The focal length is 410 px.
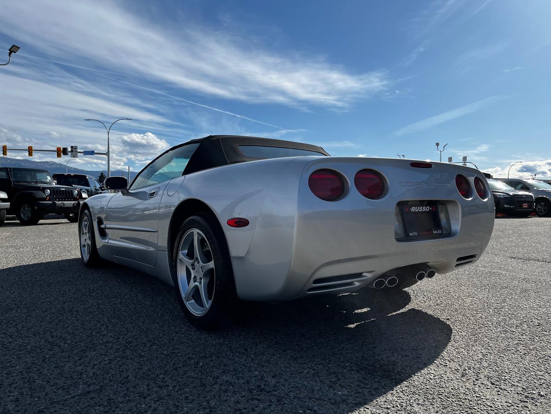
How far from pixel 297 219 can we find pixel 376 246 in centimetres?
55

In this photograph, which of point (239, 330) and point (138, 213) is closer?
point (239, 330)

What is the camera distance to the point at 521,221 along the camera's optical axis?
13570mm

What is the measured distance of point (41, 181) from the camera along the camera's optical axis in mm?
13312

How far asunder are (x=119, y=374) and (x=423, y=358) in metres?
1.65

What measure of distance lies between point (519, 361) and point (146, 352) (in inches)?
82.7

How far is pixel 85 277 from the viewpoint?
4387mm

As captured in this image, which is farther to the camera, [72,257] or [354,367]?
[72,257]

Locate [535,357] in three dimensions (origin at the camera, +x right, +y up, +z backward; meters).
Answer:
(1.46, -0.85, -2.31)

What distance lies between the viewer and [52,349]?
2.44 metres

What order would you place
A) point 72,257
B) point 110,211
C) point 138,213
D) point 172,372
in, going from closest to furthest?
point 172,372
point 138,213
point 110,211
point 72,257

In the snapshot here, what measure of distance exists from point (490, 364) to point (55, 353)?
2.45m

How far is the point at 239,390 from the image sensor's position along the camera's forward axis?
6.39 feet

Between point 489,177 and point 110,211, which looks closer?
point 110,211

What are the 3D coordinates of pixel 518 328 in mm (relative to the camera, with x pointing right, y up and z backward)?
(1645, -819, -2770)

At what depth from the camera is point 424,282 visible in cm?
418

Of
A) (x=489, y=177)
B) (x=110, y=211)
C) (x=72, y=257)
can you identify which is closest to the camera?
(x=110, y=211)

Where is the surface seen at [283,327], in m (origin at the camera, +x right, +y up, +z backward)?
(0.05, -0.82, -2.78)

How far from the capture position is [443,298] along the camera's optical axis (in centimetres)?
356

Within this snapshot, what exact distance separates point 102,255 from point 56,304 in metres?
1.28

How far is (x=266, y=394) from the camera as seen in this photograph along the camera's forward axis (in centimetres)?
191

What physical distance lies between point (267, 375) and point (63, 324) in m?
1.64

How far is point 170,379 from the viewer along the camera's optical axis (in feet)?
6.79
